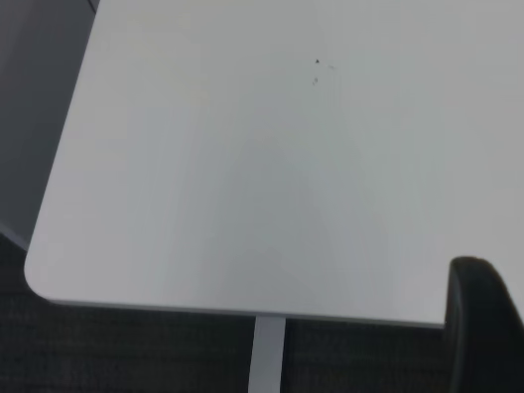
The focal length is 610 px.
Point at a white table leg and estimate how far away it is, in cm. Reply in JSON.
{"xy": [266, 354], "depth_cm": 116.2}
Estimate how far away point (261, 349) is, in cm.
116.5
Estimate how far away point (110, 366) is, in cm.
118.0
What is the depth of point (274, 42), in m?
0.573
